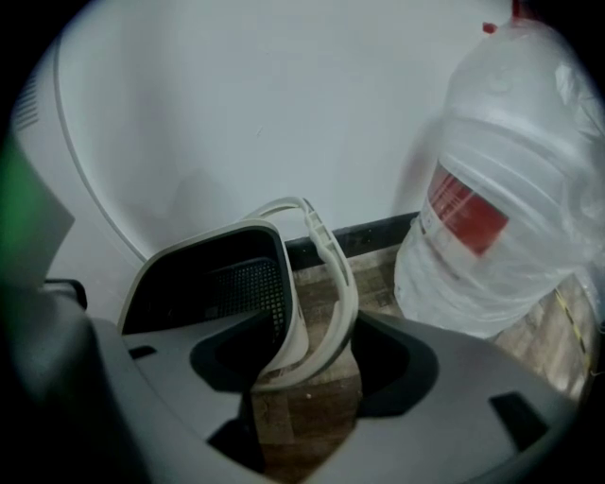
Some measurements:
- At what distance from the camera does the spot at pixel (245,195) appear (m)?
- ~0.211 metres
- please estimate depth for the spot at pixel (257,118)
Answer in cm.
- ~14.2 centimetres
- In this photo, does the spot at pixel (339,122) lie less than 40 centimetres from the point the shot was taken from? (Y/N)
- Y
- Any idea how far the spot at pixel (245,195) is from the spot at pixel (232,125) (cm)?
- ~10.3 centimetres
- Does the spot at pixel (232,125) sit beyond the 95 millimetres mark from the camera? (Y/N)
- Y
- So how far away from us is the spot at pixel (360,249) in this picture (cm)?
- ~35.3 centimetres
